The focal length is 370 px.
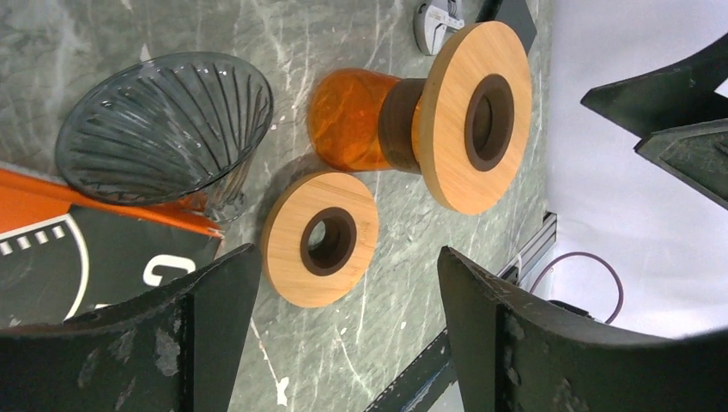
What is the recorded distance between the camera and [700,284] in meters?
0.65

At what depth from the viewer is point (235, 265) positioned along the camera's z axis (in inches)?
4.76

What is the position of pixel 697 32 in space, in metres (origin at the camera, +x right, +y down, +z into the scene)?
(0.473, -0.249, 0.520)

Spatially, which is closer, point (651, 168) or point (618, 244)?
point (651, 168)

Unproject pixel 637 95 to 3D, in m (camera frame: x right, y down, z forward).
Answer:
(0.204, -0.084, 0.273)

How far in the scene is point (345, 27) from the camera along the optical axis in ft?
1.03

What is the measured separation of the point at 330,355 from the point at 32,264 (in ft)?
0.94

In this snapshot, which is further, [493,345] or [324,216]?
[324,216]

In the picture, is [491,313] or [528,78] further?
[528,78]

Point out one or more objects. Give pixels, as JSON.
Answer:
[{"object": "clear ribbed glass dripper", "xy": [163, 129]}]

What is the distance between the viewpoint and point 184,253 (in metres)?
0.21

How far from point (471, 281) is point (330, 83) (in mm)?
242

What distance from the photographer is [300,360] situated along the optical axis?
0.36 m

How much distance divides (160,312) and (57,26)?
19.9 centimetres

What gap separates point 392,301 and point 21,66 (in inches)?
15.05

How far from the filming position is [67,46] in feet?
0.64

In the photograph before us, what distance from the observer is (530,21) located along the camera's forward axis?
48.3 cm

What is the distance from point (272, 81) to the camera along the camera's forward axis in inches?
11.04
